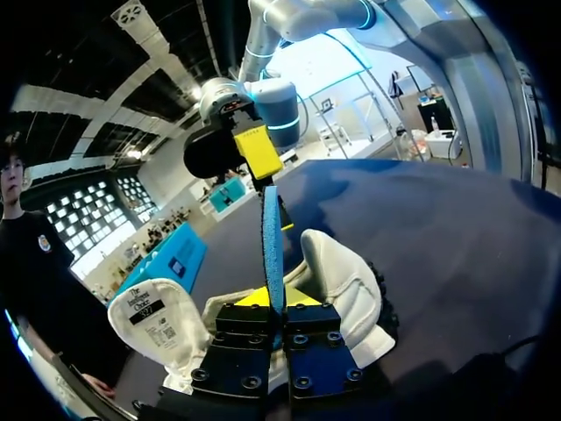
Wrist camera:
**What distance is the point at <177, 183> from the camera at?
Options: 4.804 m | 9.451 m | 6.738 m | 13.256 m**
6.738 m

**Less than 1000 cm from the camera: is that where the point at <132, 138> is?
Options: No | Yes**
Yes

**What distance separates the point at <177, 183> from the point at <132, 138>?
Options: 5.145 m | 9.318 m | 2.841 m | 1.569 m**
2.841 m

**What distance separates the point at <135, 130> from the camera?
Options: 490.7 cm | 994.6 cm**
490.7 cm

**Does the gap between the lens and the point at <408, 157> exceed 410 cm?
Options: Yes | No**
No

